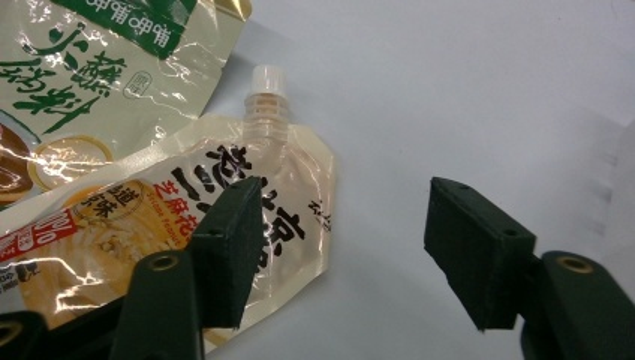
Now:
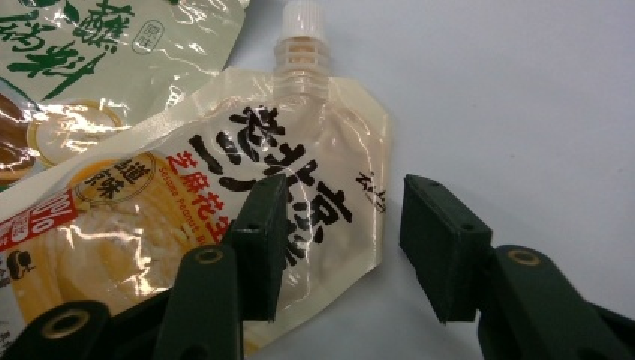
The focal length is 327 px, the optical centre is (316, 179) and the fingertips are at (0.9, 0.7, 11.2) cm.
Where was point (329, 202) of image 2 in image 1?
[286, 223]
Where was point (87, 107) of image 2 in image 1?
[83, 141]
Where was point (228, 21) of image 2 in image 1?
[207, 76]
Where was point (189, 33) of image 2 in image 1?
[173, 84]
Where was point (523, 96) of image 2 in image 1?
[437, 145]
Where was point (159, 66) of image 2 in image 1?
[146, 110]
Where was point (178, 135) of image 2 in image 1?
[162, 167]
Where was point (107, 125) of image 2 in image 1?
[99, 156]
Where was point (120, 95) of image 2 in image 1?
[111, 132]
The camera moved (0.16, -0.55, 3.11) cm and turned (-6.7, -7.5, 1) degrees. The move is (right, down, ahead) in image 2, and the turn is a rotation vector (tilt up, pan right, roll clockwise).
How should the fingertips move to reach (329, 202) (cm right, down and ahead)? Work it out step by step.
Match in image 1: (286, 223)
Lens distortion: small
With the camera's turn undone = (286, 223) rotated by (6.7, 7.5, -1) degrees = (329, 185)
Disparity in y = 185 - 202 = -17 px
Pixels from centre = 185 - 179 = 6 px
Depth = (focal length * move down - pixels from centre * move ahead) / disparity = (327 * (-0.55) - 6 * 3.11) / (-17) = (-179.85 - 18.66) / (-17) = -198.51 / (-17) = 11.7 cm
Right of the camera = (x - centre x) * depth / focal length = (329 - 316) * 11.7 / 327 = 0.5 cm
Down from the camera = (y - centre y) * depth / focal length = (202 - 179) * 11.7 / 327 = 0.8 cm
From the fingertips = (right, down, depth) - fingertips = (0.5, 0.8, 11.7) - (0.9, 0.7, 11.2) = (-0.4, 0.1, 0.5) cm
Between the fingers? yes
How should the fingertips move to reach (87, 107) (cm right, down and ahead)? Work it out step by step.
Match in image 1: (83, 141)
Lens distortion: small
With the camera's turn undone = (83, 141) rotated by (6.7, 7.5, -1) degrees = (138, 110)
Disparity in x = 138 - 87 = 51 px
Pixels from centre = 138 - 316 = -178 px
Depth = (focal length * move right - pixels from centre * move ahead) / disparity = (327 * 0.16 - (-178) * 3.11) / 51 = (52.32 - (-553.58)) / 51 = 605.9 / 51 = 11.9 cm
Right of the camera = (x - centre x) * depth / focal length = (87 - 316) * 11.9 / 327 = -8.3 cm
Down from the camera = (y - centre y) * depth / focal length = (107 - 179) * 11.9 / 327 = -2.6 cm
From the fingertips = (right, down, depth) - fingertips = (-8.3, -2.6, 11.9) - (0.9, 0.7, 11.2) = (-9.2, -3.3, 0.7) cm
Between the fingers? no
